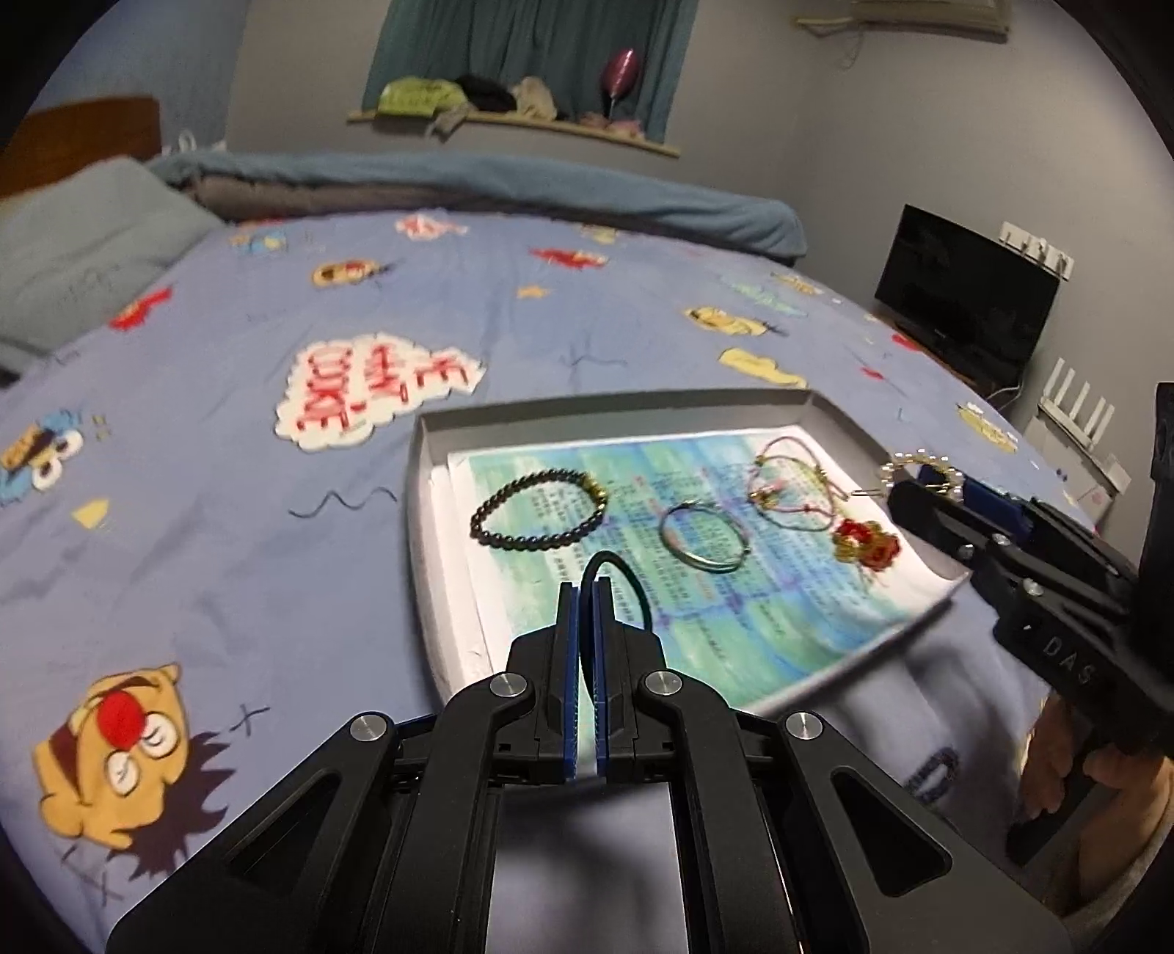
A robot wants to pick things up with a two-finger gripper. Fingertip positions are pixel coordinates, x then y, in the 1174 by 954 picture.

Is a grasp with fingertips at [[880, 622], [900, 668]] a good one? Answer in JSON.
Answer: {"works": true}

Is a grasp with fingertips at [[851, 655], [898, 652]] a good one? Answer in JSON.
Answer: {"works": false, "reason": "too_narrow"}

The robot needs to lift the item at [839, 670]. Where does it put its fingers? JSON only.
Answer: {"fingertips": [[847, 641], [875, 685]]}

